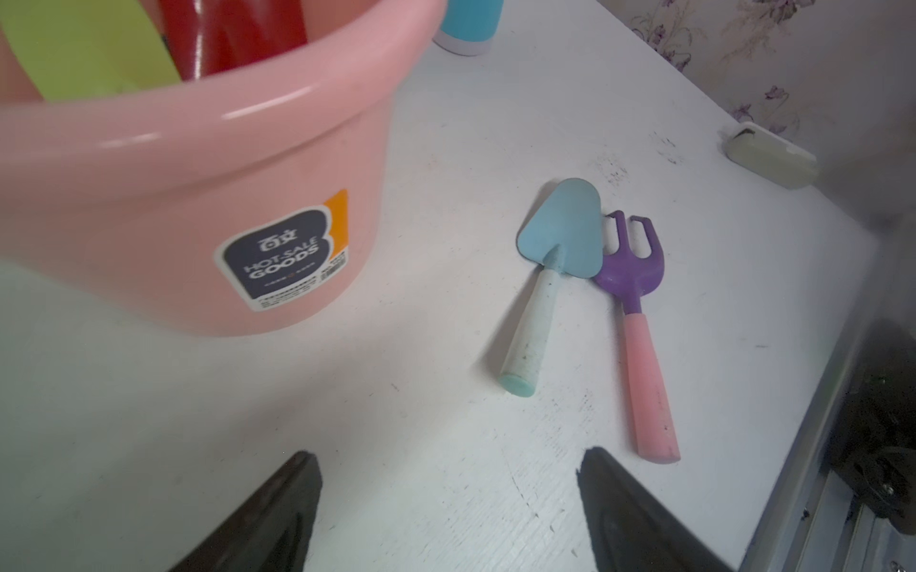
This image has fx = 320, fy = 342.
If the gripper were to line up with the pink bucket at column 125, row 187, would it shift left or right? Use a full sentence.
From the hand's current position, the pink bucket is to the left.
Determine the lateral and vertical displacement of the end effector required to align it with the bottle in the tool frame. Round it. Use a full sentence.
Pointing the fingers straight at the bottle calls for a shift of 0.02m to the right and 0.16m up.
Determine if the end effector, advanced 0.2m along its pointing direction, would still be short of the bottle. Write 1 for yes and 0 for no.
1
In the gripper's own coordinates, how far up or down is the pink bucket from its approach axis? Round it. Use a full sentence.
To line the gripper up with the pink bucket in its own frame, it must move 0.08m up.
